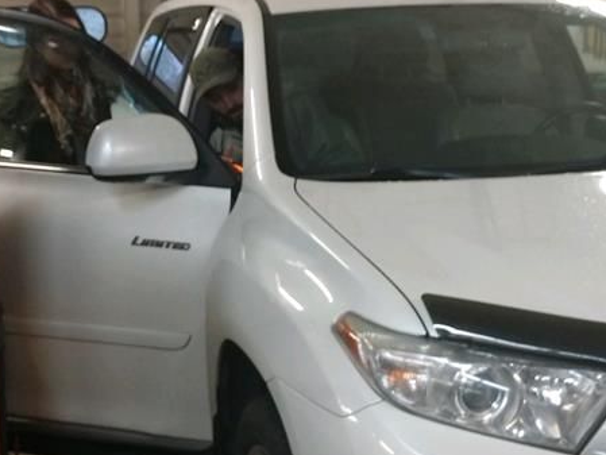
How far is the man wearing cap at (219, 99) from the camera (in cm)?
321.6
